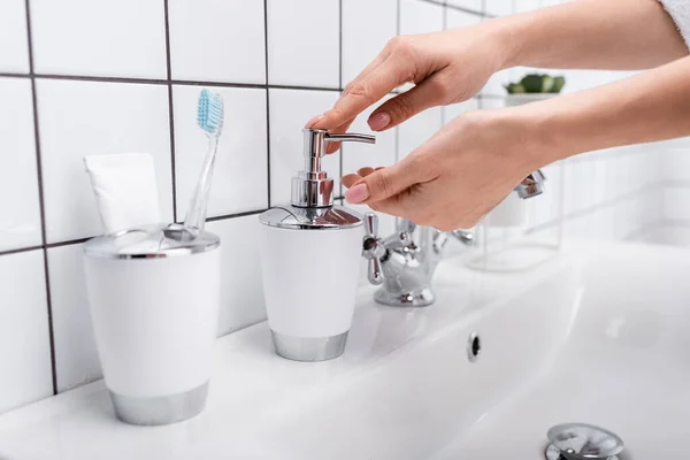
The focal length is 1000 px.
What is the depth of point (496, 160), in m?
0.68
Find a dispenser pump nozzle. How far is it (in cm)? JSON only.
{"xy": [313, 173], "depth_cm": 72.0}
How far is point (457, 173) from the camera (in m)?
0.68
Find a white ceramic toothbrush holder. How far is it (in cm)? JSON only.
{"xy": [155, 319], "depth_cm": 59.5}
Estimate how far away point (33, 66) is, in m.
0.64
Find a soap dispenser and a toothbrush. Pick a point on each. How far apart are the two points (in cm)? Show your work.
Soap dispenser: pixel (312, 260), depth ≈ 70.4 cm
Toothbrush: pixel (213, 135), depth ≈ 66.0 cm
Difference across the image ≈ 10.6 cm
Depth difference = 70.4 − 66.0 = 4.4 cm
Straight-line distance = √(difference across the image² + depth difference²) = √(10.6² + 4.4²) = 11.5 cm
